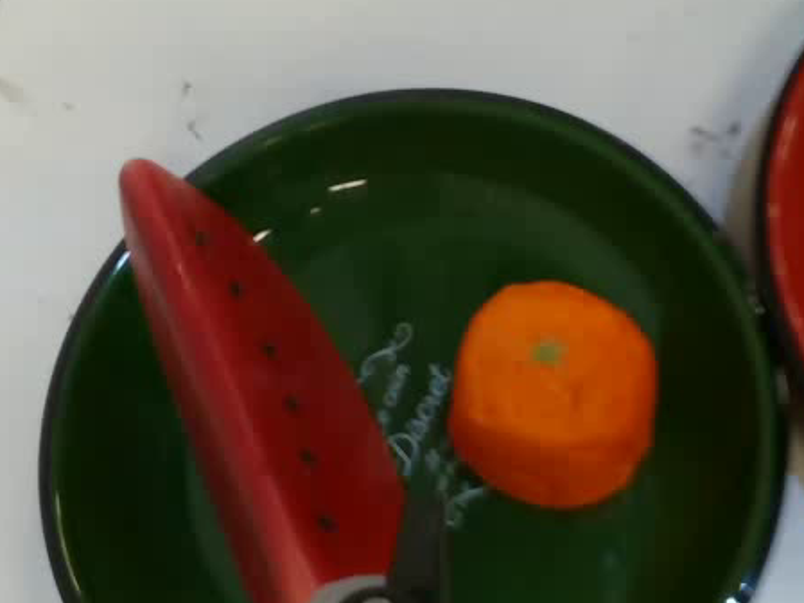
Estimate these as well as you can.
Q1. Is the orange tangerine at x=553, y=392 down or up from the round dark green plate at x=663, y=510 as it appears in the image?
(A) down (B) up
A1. (B)

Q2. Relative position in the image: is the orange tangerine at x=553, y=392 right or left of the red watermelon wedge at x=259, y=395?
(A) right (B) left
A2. (A)

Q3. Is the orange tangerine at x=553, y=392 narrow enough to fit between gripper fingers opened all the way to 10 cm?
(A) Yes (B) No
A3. (A)

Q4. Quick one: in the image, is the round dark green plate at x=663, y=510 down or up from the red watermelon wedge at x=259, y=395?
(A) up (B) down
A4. (B)

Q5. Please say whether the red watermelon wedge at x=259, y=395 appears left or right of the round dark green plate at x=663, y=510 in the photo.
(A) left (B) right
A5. (A)

